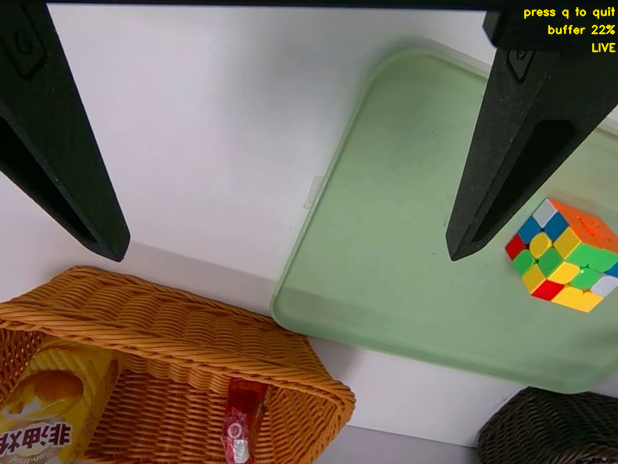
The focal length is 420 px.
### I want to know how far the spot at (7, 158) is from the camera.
~0.088 metres

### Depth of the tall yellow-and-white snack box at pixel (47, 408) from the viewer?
~0.300 metres

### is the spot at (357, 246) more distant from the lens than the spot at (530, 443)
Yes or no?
No

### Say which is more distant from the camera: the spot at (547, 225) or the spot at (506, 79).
The spot at (547, 225)

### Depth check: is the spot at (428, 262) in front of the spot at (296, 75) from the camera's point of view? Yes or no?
No

